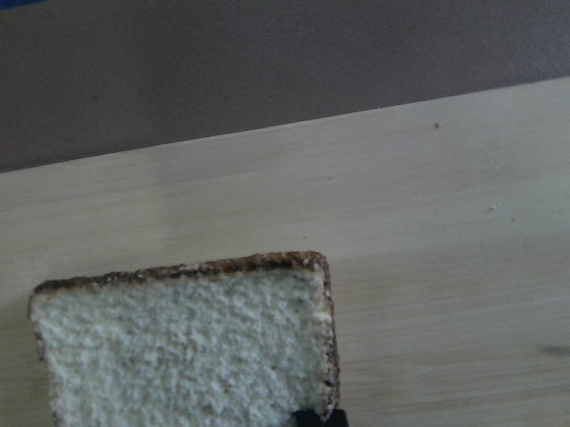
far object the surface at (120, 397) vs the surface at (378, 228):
The surface at (378, 228).
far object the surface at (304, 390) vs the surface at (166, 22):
The surface at (166, 22).
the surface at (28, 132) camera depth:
0.18 m.
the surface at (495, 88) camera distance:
0.17 m.
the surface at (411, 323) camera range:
0.16 m.
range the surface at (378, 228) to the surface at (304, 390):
0.06 m.
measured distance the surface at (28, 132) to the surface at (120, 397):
0.12 m.
